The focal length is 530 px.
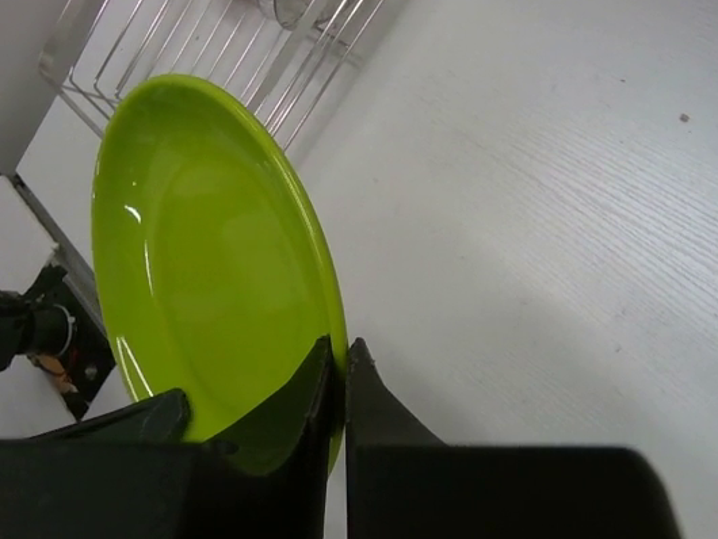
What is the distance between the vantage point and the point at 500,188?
0.452m

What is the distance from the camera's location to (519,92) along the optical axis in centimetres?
45.7

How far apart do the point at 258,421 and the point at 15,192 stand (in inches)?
33.10

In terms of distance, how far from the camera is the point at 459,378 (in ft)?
1.449

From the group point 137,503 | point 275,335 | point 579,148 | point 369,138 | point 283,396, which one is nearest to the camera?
point 137,503

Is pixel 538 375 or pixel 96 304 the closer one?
pixel 538 375

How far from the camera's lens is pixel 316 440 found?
78mm

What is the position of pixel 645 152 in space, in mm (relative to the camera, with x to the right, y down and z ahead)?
(219, -90, 403)

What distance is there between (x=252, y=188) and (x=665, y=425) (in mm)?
343

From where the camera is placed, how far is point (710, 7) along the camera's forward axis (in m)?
0.399

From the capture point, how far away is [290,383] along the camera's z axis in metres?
0.106

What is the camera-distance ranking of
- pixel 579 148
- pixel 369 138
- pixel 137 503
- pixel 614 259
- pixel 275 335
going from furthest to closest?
pixel 369 138, pixel 579 148, pixel 614 259, pixel 275 335, pixel 137 503

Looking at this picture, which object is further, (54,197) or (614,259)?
(54,197)

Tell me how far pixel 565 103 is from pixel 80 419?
63.2cm

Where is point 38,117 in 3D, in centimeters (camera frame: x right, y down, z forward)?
(-48.9, -23.2, 81.8)

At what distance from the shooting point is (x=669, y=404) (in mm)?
369

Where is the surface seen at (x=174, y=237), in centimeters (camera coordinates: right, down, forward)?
(-7.4, -1.3, 21.5)

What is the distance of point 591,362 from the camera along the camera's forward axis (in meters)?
0.397

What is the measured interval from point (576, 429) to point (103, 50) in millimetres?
750

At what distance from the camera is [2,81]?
75.4 centimetres

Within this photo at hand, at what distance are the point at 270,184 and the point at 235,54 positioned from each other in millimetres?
504

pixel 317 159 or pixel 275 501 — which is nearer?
pixel 275 501

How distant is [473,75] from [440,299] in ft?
0.670
